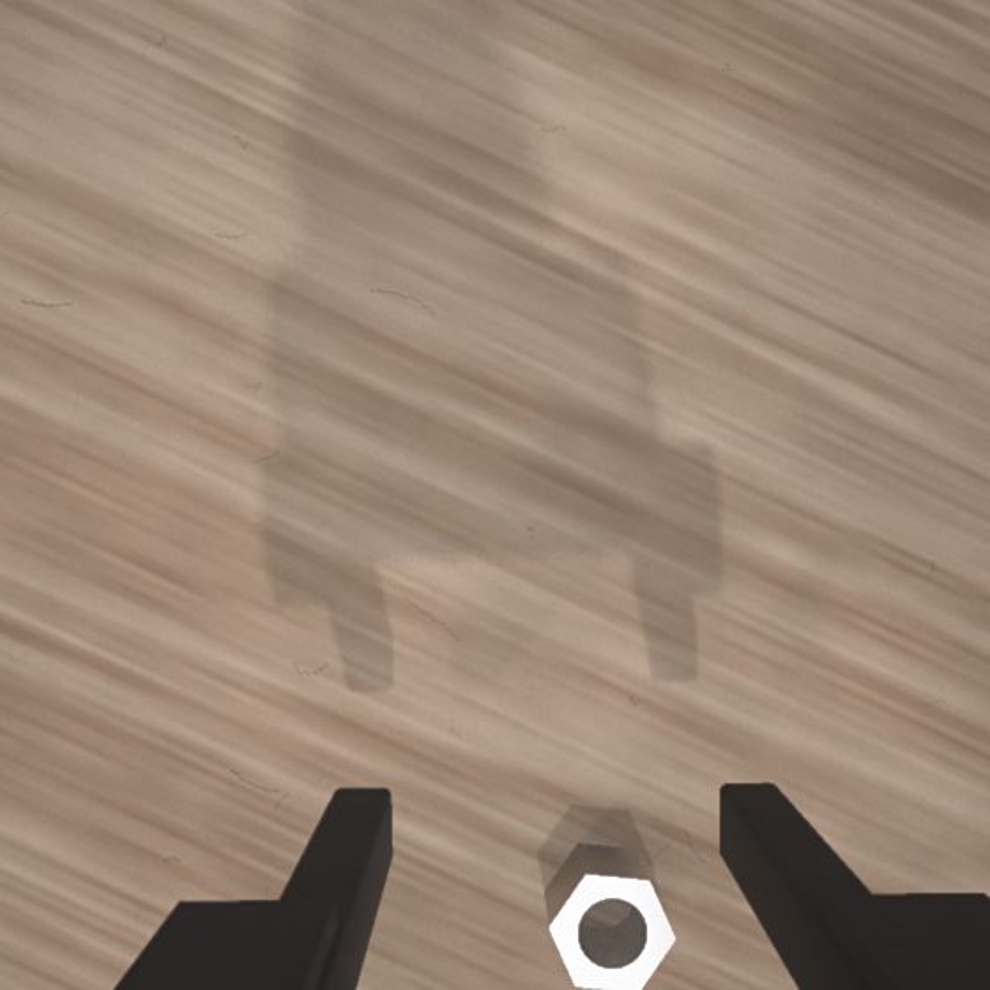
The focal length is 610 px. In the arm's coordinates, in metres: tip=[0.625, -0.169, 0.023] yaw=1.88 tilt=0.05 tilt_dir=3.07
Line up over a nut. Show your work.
Nut: pixel (616, 944)
Where the gripper would land: (540, 752)
Offset right in the picture ≈ 0.017 m
Offset up in the picture ≈ -0.044 m
Picture right, in the arm's axes = (cos(yaw), sin(yaw)) = (cos(1.88), sin(1.88)) = (-0.304, 0.953)
Picture up, in the arm's axes = (-sin(yaw), cos(yaw)) = (-0.953, -0.304)
Move = offset right × picture right + offset up × picture up = 0.017 × (-0.304, 0.953) + (-0.044) × (-0.953, -0.304) = (0.037, 0.030) m
New position = tip + move = (0.625, -0.169) + (0.037, 0.030) = (0.662, -0.139) m
Length of the move = √(0.037² + 0.030²) = 0.048 m
Already lined up (within 0.02 m)? 0.048 ≥ 0.02, so no
